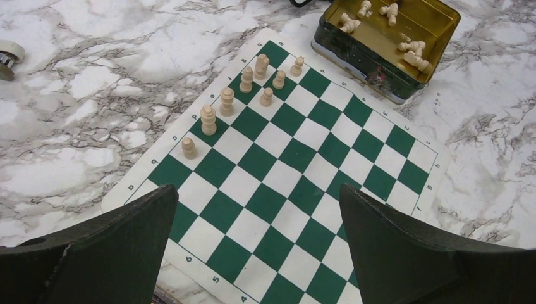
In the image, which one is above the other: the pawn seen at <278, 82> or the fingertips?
The pawn seen at <278, 82> appears above the fingertips in the image.
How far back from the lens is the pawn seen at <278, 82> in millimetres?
Around 375 mm.
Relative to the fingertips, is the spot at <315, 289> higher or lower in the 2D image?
In the 2D image, the spot at <315, 289> appears lower than the fingertips.
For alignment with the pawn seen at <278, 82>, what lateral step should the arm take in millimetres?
From here, 20 mm right.
